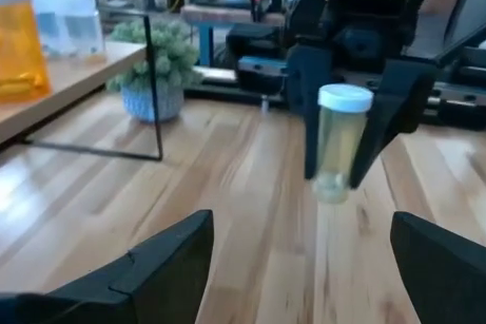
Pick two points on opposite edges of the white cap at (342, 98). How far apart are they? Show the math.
Physical size ≈ 2.6 cm
Edge pixels: (318, 98), (372, 98)
Size in pixels = 372 − 318 = 54 px
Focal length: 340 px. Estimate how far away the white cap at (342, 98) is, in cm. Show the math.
Depth = focal length × physical size ÷ size in pixels = 340 × 2.6 ÷ 54 = 16.4 cm
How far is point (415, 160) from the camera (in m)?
0.486
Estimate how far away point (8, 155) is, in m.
0.427
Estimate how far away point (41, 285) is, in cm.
27.3
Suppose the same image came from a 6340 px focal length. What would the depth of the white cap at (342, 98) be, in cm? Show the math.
Depth = focal length × physical size ÷ size in pixels = 6340 × 2.6 ÷ 54 = 305.3 cm
